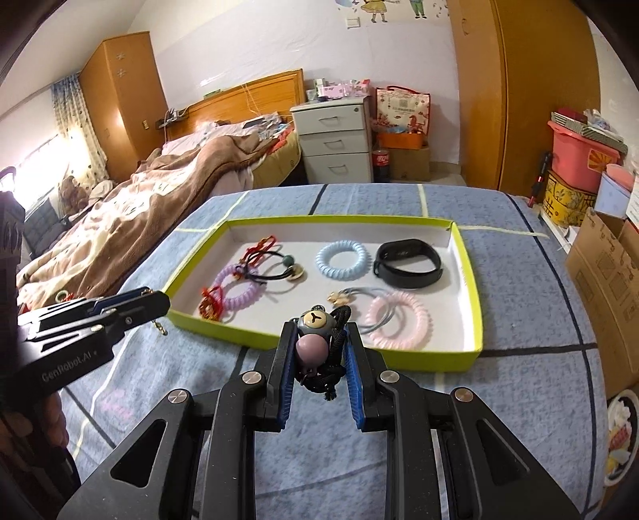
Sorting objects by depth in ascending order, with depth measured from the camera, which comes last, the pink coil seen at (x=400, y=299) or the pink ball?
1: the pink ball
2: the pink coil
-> 2
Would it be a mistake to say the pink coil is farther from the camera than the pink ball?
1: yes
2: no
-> 2
